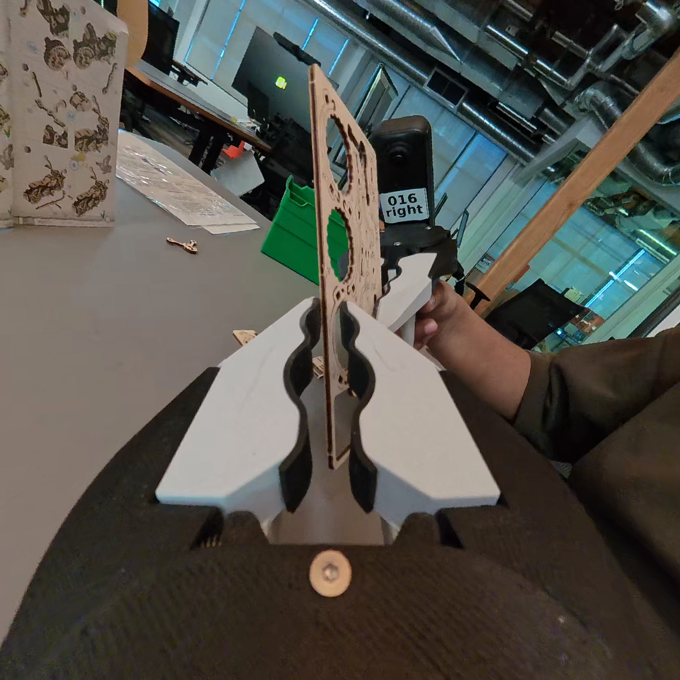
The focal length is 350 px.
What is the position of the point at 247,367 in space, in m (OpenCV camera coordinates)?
(-0.025, 0.007, 0.095)

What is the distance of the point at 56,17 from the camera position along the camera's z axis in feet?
0.76

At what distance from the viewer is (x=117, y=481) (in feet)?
0.22

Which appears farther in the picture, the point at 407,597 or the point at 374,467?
the point at 374,467

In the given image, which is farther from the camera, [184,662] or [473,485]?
[473,485]

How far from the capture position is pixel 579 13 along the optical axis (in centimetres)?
311.5

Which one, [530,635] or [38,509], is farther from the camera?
[38,509]

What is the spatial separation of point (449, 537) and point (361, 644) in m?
0.02

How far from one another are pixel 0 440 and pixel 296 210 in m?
0.43

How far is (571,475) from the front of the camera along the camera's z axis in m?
0.36

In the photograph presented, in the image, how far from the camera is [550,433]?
435mm

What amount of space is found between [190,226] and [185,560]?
465mm

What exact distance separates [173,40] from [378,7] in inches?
113.05

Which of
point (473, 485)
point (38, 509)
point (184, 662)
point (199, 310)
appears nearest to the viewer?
point (184, 662)

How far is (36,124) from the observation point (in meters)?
0.24

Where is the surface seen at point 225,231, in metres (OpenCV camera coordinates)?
(-0.169, -0.159, 0.508)

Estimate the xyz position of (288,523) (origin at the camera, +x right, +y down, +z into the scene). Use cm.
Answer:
(-2.8, 10.1, 19.4)

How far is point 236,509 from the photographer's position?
0.209 feet

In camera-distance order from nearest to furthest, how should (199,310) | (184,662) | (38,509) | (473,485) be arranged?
1. (184,662)
2. (473,485)
3. (38,509)
4. (199,310)

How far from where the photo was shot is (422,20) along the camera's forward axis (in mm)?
4149

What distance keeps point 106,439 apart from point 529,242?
9.774 feet

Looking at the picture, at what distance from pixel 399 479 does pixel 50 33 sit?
1.165 ft

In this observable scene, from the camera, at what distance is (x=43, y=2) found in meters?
0.22
